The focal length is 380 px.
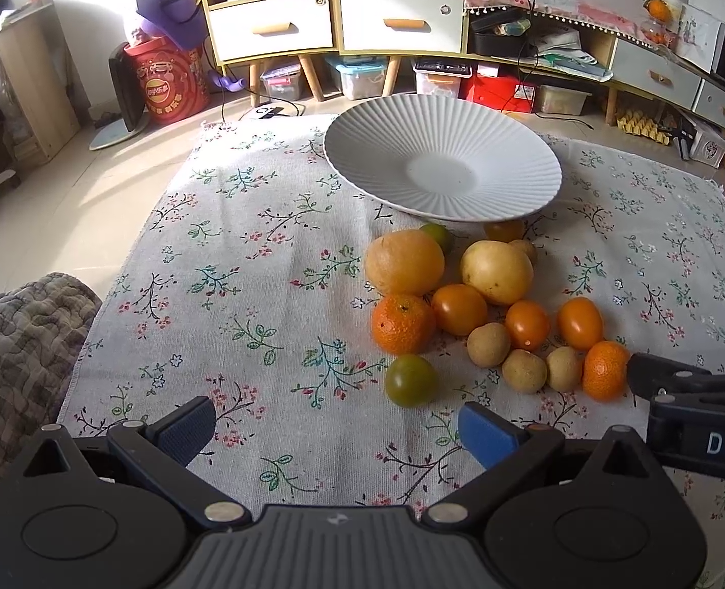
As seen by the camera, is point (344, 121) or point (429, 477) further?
point (344, 121)

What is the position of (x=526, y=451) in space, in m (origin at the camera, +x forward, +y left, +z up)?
(0.079, -0.040, -0.037)

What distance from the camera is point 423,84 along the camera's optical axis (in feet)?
3.523

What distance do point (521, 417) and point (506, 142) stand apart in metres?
0.257

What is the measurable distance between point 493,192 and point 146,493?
306 mm

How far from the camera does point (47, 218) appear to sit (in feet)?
2.820

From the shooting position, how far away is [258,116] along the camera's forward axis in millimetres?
1059

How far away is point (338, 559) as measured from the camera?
0.153 ft

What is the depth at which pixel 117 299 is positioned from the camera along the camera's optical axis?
9.41 inches

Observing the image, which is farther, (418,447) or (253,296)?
(253,296)

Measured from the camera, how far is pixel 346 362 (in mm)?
214

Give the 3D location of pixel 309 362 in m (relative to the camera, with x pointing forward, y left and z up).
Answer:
(0.215, 0.030, -0.039)

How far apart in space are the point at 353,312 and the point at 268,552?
192mm

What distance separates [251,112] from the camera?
1085 millimetres

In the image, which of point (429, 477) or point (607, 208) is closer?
point (429, 477)

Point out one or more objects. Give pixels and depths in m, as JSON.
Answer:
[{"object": "yellow potato-shaped fruit", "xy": [497, 270], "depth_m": 0.216}, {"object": "small green fruit", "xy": [410, 380], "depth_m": 0.187}]

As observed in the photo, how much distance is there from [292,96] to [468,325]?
1155 millimetres

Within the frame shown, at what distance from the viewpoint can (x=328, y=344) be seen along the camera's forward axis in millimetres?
219
